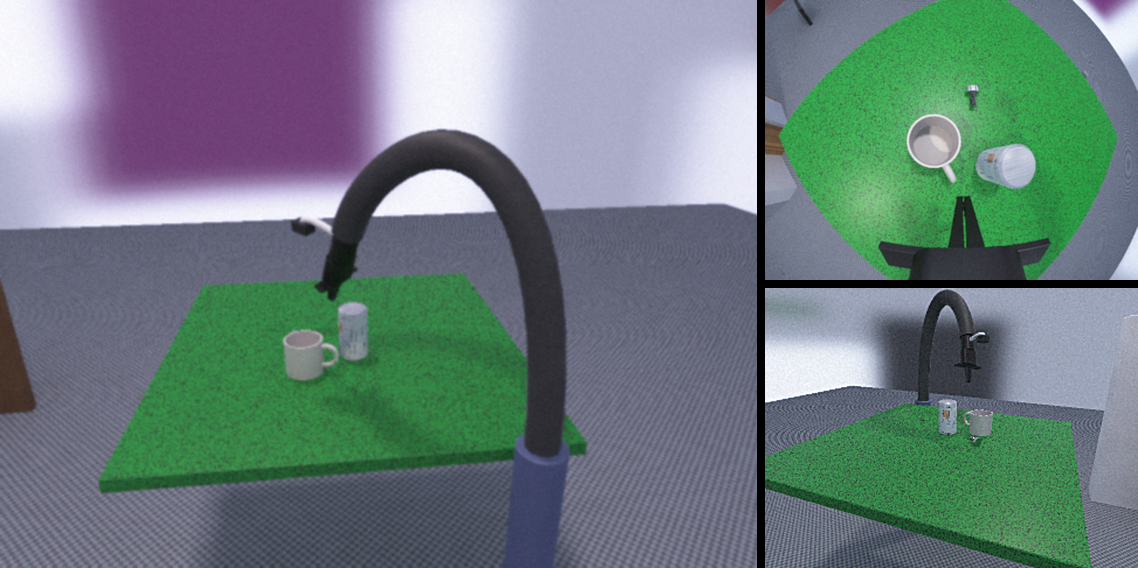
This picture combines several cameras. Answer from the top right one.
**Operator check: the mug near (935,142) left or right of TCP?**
Left.

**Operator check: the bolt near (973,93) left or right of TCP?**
Right.

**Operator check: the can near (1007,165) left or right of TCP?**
Right.

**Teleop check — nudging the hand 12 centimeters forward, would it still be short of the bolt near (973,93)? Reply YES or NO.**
YES.

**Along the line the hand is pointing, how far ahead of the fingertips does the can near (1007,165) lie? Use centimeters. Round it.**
8 centimeters.

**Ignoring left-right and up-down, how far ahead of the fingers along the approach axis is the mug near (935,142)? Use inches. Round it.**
7 inches.

